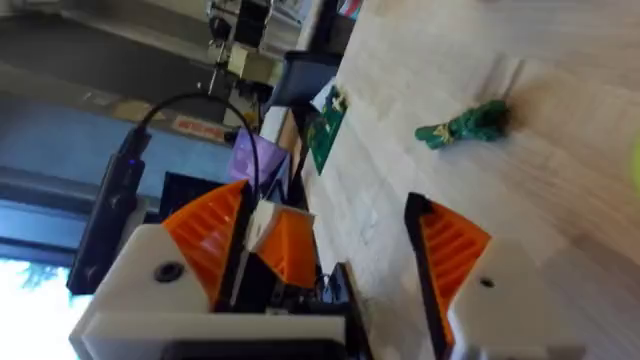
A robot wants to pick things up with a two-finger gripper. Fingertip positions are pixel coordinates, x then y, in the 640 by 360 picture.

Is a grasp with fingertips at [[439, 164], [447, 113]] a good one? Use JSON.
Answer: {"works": true}

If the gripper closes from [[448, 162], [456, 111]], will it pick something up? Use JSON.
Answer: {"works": true}

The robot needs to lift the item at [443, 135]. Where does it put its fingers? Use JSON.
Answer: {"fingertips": [[458, 156], [471, 107]]}

